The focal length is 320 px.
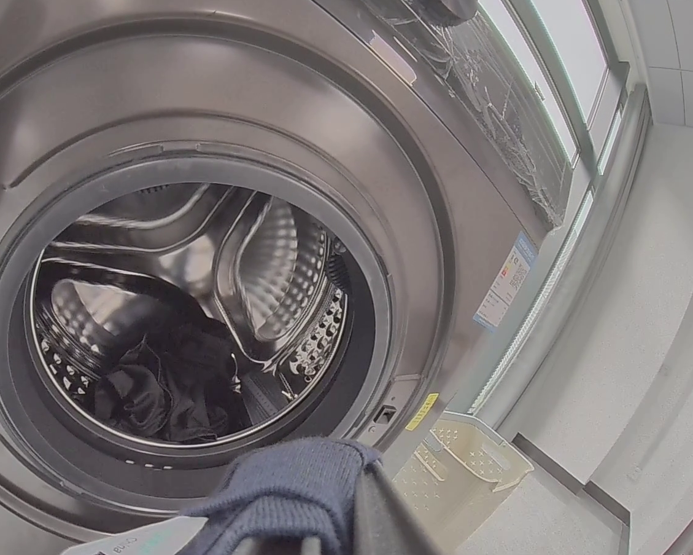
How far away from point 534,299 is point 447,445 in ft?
4.64

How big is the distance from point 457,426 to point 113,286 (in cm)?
93.8

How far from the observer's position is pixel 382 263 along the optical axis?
0.824 ft

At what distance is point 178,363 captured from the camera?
40.6 centimetres

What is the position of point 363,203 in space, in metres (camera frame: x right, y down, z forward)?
(0.013, -0.054, 0.230)

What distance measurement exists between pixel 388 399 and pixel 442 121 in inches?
10.50

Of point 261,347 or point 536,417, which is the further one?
point 536,417

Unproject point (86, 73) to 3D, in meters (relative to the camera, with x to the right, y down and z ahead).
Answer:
(-0.134, -0.109, 0.119)

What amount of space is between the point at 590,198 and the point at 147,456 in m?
2.65

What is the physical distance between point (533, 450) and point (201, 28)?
2.51m

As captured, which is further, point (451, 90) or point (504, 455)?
point (504, 455)

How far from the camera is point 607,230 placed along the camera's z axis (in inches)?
71.09

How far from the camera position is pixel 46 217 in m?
0.13

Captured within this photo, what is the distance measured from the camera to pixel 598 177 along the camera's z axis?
188.7 centimetres

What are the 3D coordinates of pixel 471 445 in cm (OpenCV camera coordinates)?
(39.5, 52.1, 89.3)

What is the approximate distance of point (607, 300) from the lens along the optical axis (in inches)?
70.08

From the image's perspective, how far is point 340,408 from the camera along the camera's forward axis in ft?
1.00

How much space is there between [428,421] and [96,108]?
0.43m

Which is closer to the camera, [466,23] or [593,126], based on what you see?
[466,23]

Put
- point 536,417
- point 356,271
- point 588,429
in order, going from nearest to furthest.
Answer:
1. point 356,271
2. point 588,429
3. point 536,417

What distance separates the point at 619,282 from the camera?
175.7cm

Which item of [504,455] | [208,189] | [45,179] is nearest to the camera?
[45,179]

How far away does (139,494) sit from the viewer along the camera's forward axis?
216 mm
